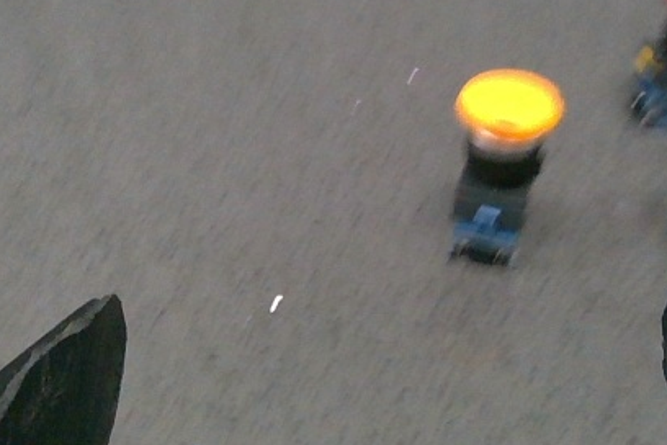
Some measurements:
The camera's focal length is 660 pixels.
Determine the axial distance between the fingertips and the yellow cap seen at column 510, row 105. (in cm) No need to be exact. 14 centimetres more.
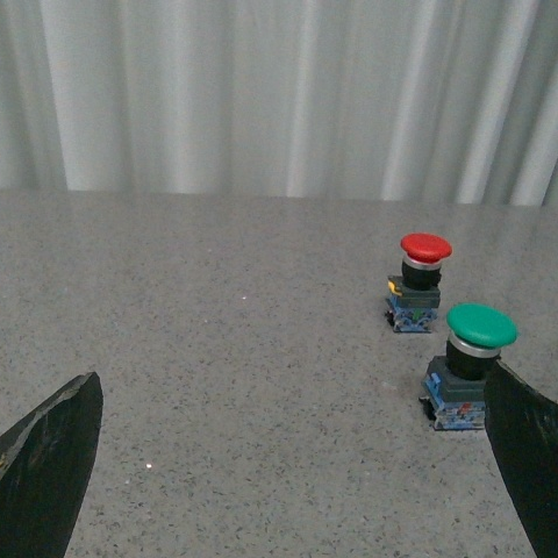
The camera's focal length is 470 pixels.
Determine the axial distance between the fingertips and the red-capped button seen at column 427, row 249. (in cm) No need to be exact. 24 centimetres more.
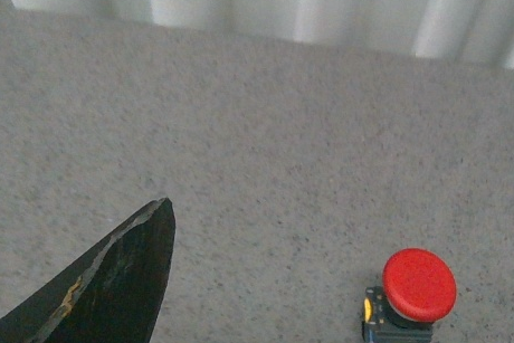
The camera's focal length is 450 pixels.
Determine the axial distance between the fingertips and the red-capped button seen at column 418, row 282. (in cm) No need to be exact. 8 centimetres more.
